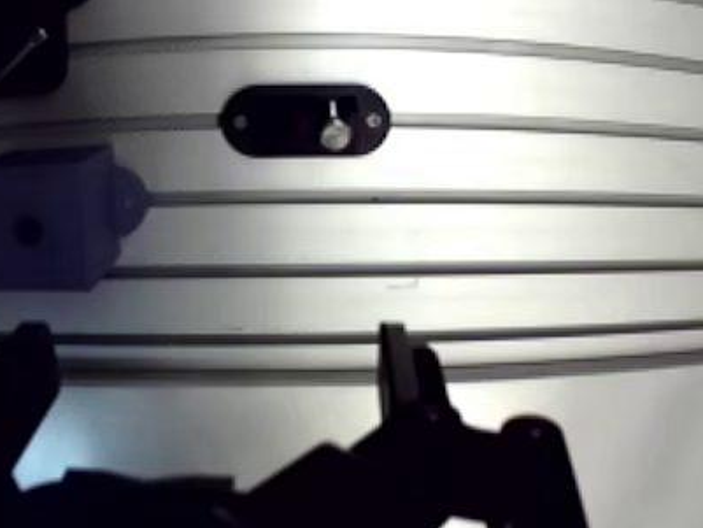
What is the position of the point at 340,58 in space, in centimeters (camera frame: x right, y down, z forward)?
(-0.6, -12.8, 40.7)

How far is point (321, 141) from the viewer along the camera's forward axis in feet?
1.34

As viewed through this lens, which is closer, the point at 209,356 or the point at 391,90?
the point at 391,90

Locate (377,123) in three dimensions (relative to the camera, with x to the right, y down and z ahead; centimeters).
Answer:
(1.6, -8.6, 40.9)

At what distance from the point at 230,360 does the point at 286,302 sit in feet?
0.20

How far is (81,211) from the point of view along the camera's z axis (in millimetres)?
352

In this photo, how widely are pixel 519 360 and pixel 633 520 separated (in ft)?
0.69

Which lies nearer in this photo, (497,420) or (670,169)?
(670,169)

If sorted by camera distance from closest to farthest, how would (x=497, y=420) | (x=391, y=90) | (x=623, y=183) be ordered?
(x=391, y=90), (x=623, y=183), (x=497, y=420)

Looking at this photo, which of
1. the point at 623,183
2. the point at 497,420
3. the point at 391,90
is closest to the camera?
the point at 391,90

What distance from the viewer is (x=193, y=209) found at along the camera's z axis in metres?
0.43

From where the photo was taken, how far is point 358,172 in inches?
16.94

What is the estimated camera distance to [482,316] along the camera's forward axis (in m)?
0.47

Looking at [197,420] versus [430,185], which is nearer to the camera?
[430,185]

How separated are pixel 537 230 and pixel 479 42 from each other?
0.13 meters

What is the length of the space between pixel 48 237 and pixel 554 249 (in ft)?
1.09

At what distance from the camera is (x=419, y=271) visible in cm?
45.9

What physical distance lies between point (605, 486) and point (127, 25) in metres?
0.51

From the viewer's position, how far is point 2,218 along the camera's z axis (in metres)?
0.35

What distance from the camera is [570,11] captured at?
0.41m

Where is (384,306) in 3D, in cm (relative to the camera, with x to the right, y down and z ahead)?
(2.3, 2.9, 46.0)

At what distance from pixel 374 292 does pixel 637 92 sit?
232 millimetres

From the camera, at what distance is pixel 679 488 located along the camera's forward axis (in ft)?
1.73
